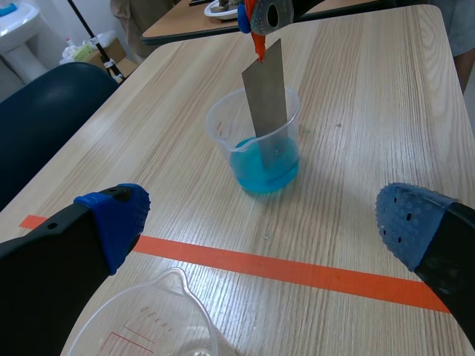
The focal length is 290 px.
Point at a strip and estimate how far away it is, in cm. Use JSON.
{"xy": [399, 291], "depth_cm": 22.2}
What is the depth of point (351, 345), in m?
0.207
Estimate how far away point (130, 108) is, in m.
0.545
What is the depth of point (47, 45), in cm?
207.0
